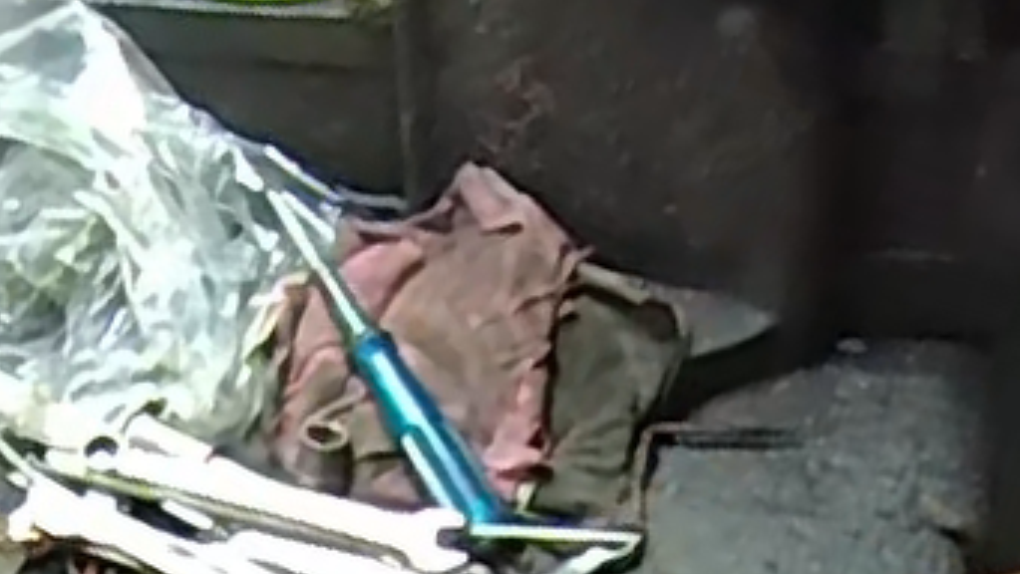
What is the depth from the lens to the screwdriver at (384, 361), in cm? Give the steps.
Edge pixels: (276, 209), (500, 527)
True size across the view ~ 16.2 cm
Size in pixels = sqrt((500 - 276)**2 + (527 - 209)**2) = 389 px
Focal length ~ 1680 px
Depth = focal length * true size / size in pixels = 1680 * 16.2 / 389 = 70.0 cm
